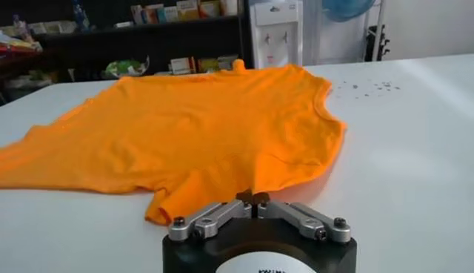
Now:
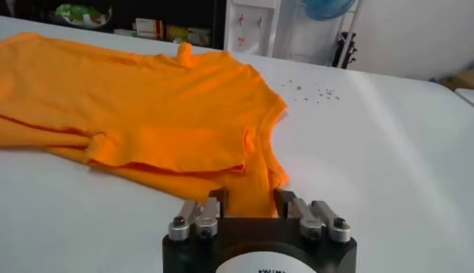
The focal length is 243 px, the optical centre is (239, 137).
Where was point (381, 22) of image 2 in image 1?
[410, 7]
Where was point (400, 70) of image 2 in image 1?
[442, 49]
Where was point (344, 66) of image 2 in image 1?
[379, 59]
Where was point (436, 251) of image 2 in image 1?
out of view
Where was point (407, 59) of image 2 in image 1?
[449, 37]
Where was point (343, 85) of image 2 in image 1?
[398, 75]
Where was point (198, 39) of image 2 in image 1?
[229, 66]
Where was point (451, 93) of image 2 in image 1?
out of view
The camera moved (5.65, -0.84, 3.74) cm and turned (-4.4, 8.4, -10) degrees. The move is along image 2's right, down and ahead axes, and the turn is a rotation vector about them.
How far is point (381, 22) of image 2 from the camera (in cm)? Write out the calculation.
Match in image 1: (410, 7)
Lens distortion: small
Without the rotation = (410, 7) rotated by (4.4, -8.4, 10) degrees = (386, 23)
Parallax in x = 386 - 381 = 5 px, too small to triangulate
Depth by eye ~ 164.7 cm
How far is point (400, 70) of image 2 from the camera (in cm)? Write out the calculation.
Match in image 1: (442, 49)
Lens distortion: small
Without the rotation = (442, 49) rotated by (4.4, -8.4, 10) degrees = (404, 69)
Parallax in x = 404 - 400 = 4 px, too small to triangulate
Depth by eye ~ 181.3 cm
